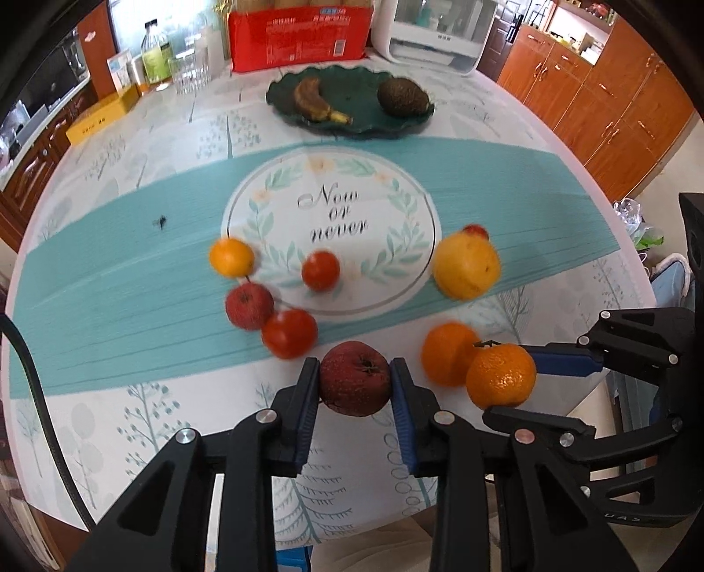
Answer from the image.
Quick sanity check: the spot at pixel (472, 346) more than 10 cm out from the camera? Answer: yes
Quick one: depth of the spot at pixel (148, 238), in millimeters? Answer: 206 mm
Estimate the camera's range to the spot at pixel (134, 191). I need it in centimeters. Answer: 22.8 cm
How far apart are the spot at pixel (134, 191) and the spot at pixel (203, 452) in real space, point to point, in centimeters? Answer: 32.3 cm
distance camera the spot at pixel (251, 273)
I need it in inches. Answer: 8.0 in
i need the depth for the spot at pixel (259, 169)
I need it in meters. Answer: 0.250 m
